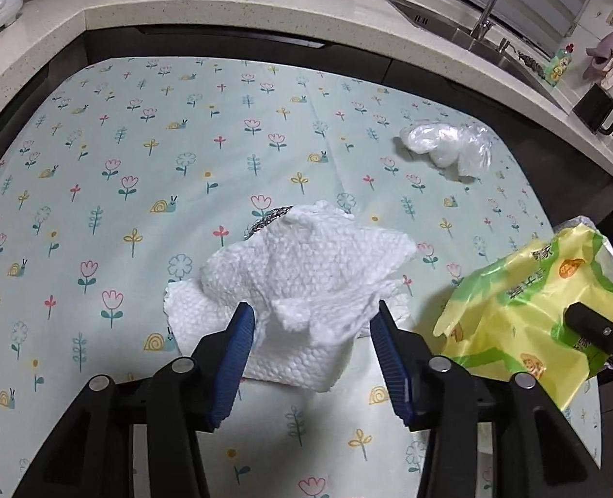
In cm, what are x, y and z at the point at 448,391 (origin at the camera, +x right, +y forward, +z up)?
(3.7, 6.6, -3.8)

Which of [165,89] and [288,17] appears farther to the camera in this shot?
[288,17]

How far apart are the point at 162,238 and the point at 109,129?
14.9 cm

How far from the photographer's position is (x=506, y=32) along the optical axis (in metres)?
0.74

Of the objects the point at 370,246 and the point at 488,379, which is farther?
the point at 370,246

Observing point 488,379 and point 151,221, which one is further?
point 151,221

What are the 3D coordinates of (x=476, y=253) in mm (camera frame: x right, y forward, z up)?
(157, 245, -6)

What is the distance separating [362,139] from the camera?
11.36 inches

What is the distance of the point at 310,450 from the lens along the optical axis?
0.14m

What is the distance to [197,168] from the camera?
0.23 meters

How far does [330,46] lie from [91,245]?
1.328 feet

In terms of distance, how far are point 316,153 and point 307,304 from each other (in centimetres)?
17.2

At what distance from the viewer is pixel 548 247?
151mm

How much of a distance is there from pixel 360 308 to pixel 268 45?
1.322 feet

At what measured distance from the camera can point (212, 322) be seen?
15.8 cm

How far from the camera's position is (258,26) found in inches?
12.97

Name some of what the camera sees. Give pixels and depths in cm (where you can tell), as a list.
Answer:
- crumpled clear plastic bag (447, 145)
- floral tablecloth (116, 186): 20.1 cm
- crumpled white paper towel (305, 273): 14.0 cm

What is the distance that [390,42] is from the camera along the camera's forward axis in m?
0.36
